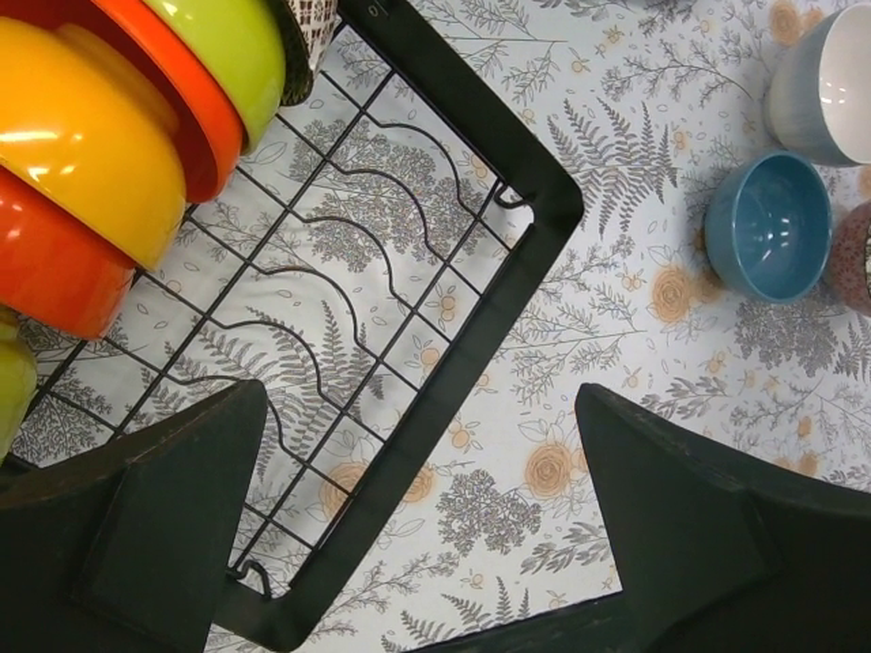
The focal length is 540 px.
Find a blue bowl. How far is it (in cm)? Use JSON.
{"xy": [769, 211], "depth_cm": 43.9}
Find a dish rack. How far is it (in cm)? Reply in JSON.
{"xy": [406, 61], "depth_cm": 29.4}
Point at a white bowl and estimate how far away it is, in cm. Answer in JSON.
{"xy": [818, 102], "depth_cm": 38.5}
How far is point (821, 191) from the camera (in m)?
0.419
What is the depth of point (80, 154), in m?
0.173
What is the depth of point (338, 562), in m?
0.287
